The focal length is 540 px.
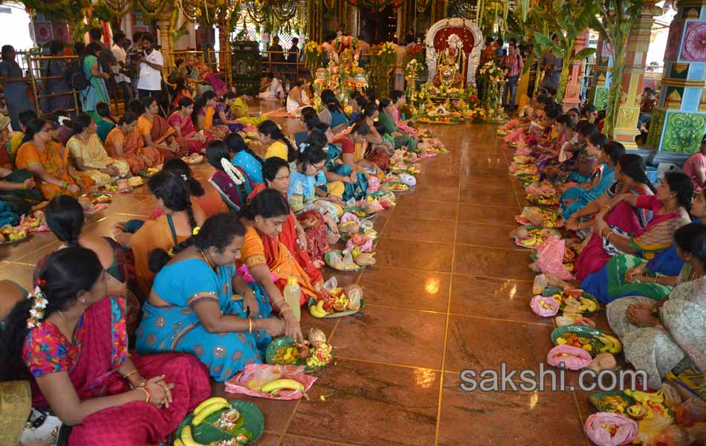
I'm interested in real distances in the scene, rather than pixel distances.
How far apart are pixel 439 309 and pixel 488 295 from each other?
44 centimetres

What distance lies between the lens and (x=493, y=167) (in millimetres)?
7449

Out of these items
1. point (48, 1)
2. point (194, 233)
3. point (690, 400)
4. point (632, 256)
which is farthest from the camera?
point (48, 1)

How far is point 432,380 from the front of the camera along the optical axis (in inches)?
111

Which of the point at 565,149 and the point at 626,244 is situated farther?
the point at 565,149

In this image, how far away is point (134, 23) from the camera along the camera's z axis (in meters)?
14.9

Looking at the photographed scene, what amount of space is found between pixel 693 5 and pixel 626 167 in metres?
3.33

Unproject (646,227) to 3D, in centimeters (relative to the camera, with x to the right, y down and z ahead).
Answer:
(188, 3, 346)

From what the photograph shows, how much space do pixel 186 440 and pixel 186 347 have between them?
50 centimetres

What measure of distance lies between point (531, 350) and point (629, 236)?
1310 mm

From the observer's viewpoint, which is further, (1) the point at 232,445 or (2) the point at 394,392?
(2) the point at 394,392

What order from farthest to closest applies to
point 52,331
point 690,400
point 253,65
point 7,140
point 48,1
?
point 253,65
point 48,1
point 7,140
point 690,400
point 52,331

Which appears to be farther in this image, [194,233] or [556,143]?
[556,143]

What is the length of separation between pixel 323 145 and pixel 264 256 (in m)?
1.50

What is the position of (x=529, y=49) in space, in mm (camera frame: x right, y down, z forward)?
(4804, -4723, 14664)

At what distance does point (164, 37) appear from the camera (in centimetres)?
1267

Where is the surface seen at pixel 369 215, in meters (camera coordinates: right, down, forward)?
(0.17, -0.07, 5.33)

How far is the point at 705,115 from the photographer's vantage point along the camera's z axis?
245 inches

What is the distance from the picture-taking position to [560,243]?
4.15 meters

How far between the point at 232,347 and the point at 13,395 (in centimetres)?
100

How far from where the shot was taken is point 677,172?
10.9ft

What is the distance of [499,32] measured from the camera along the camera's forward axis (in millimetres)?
14891

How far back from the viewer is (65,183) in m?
5.34
